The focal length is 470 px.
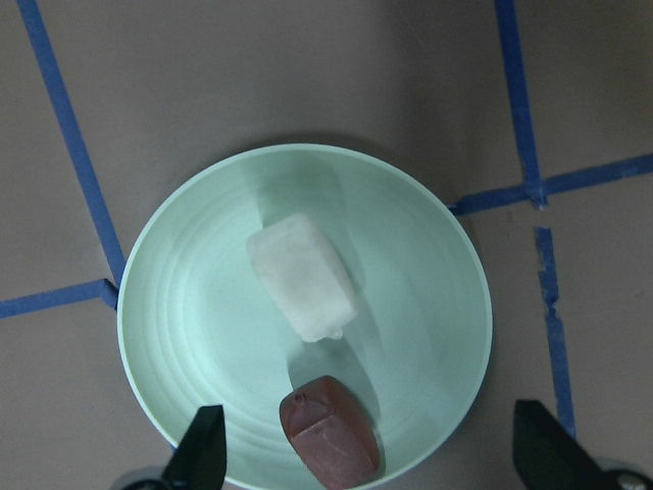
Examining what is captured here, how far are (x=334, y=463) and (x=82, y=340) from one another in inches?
6.46

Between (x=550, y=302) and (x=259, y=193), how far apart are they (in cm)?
17.8

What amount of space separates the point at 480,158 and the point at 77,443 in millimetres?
298

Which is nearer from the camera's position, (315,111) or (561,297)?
(315,111)

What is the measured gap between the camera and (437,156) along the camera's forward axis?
25.8 centimetres

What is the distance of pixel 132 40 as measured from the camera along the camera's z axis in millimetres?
245

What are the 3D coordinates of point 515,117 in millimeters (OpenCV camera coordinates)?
(100, -69, 253)

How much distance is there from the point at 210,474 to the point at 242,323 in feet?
0.486

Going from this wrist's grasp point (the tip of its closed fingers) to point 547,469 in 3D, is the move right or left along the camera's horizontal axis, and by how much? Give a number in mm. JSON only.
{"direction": "right", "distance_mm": 45}

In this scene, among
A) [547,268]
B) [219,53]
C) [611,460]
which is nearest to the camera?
[219,53]

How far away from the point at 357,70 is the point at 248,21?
0.061m

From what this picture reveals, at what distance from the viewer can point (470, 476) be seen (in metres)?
0.301

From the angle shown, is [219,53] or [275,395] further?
[275,395]

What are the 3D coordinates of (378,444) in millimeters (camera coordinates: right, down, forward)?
(29, 118, 283)

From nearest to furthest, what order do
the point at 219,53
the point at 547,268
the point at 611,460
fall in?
the point at 219,53, the point at 547,268, the point at 611,460

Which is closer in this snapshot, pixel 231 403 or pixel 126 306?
pixel 126 306

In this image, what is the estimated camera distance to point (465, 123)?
25.3 cm

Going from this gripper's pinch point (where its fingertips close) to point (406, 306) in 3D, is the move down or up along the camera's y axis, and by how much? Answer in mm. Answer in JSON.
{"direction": "up", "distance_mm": 23}

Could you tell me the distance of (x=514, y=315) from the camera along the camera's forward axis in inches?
10.92

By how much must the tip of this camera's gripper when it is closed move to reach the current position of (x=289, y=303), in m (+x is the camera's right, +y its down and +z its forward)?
(-0.033, -0.028, 0.088)

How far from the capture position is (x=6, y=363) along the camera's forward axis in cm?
28.5

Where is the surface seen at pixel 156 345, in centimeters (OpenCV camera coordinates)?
(-9.8, 5.6, 26.9)

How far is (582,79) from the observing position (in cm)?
24.8

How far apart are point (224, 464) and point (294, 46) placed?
199mm

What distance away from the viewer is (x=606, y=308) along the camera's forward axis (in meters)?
0.276

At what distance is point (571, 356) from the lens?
283 millimetres

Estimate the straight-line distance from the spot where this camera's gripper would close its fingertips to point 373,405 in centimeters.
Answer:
13.1
